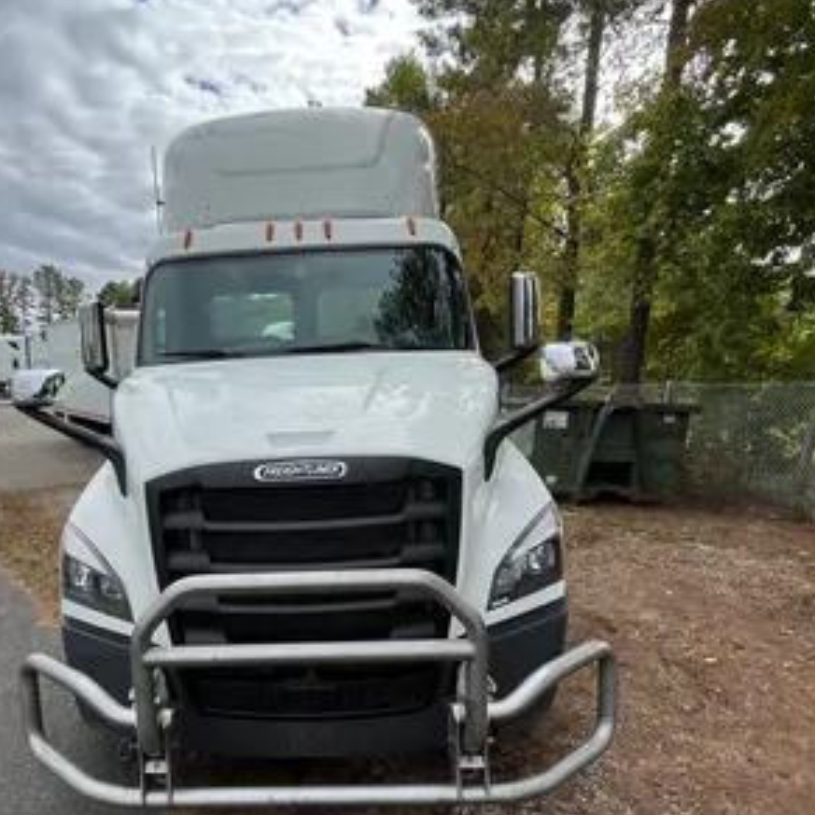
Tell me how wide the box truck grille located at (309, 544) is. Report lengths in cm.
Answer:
128.1 centimeters
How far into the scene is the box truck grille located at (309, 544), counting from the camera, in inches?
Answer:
145.7 inches
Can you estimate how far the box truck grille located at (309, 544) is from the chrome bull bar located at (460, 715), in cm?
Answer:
95.9 centimeters
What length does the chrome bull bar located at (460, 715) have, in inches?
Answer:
89.4 inches
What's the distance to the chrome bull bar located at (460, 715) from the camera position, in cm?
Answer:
323.7 centimeters
